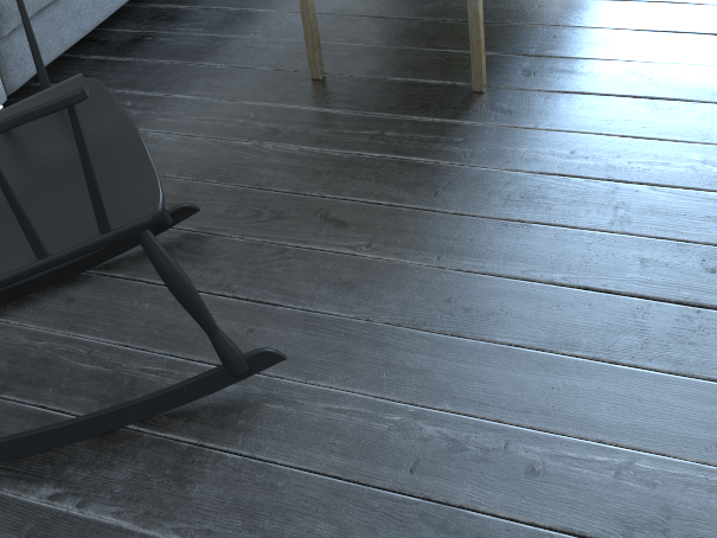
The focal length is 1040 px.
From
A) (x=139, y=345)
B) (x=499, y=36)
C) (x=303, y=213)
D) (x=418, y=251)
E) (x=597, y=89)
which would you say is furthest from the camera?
(x=499, y=36)

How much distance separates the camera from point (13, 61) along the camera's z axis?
2554mm

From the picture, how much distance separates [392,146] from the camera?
2329mm

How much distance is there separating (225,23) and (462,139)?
99cm

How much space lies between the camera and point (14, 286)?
2.01 meters

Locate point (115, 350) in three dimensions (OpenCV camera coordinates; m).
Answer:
(-0.44, 0.15, 1.89)

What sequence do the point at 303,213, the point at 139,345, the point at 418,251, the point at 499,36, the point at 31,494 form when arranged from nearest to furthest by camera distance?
the point at 31,494 < the point at 139,345 < the point at 418,251 < the point at 303,213 < the point at 499,36

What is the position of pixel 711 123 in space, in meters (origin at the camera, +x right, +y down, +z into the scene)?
(0.76, -0.31, 2.25)

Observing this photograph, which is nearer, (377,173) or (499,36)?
(377,173)

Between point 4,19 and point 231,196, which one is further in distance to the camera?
point 4,19

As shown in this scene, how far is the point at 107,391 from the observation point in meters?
1.80

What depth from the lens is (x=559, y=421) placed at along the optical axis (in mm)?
1643

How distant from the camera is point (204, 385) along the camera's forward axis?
174 centimetres

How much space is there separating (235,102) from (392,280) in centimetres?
84

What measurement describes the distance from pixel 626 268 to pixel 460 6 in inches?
48.2

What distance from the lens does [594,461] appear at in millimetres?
1574

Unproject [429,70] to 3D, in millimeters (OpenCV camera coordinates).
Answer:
(178, -498, 2592)

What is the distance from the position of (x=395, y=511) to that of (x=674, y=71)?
1396 mm

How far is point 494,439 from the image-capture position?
5.34 ft

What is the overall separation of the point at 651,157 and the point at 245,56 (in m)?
1.14

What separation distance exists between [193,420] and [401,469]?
14.2 inches

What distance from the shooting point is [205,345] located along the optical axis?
1871mm

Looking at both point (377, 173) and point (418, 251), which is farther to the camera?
point (377, 173)
